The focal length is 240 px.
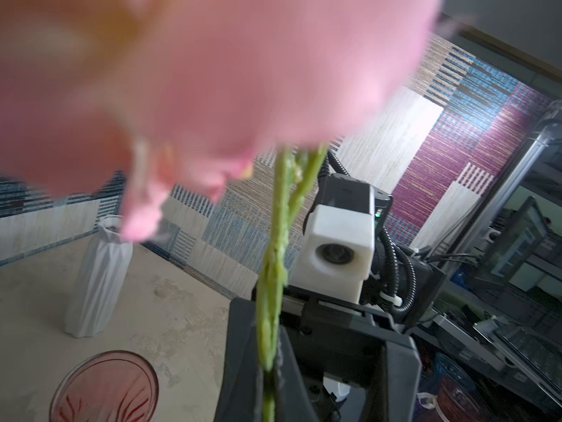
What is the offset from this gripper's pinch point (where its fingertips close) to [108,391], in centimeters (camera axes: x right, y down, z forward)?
(-19.6, 14.7, 17.3)

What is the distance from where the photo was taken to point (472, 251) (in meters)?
0.725

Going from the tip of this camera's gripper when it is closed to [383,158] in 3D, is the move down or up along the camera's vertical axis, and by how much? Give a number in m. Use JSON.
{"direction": "up", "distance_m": 0.191}

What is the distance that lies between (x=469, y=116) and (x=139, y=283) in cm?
101.7

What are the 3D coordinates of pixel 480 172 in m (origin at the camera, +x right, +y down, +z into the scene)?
(0.564, -0.103, 0.685)

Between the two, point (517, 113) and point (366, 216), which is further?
point (517, 113)

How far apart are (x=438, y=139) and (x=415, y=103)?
0.379ft

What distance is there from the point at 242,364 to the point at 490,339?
27.56 inches

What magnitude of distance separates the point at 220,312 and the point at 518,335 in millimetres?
782

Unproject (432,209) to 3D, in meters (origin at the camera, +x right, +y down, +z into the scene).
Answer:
(0.449, -0.004, 0.719)

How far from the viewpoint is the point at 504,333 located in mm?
568

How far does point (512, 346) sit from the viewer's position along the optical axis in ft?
1.736

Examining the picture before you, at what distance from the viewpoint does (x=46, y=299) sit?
1.656 ft

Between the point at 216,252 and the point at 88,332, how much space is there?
40.9 cm

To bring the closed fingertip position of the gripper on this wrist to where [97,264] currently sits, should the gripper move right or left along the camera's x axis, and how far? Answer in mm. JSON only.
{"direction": "left", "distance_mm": 341}

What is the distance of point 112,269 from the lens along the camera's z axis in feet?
1.473

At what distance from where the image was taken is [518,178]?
0.671 meters

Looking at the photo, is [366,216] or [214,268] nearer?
[366,216]

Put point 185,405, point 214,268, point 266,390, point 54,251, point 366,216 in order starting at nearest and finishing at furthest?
point 266,390 → point 366,216 → point 185,405 → point 54,251 → point 214,268

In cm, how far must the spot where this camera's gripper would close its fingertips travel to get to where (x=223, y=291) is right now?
80.7

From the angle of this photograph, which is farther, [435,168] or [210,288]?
[210,288]

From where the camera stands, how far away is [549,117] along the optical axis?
629mm

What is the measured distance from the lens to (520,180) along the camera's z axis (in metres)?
0.677

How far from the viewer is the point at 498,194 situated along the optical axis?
27.02 inches

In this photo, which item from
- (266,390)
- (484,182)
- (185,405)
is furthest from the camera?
(484,182)

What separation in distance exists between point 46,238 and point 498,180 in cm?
124.9

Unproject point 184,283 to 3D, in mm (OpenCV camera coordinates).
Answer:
(-314, 221, 763)
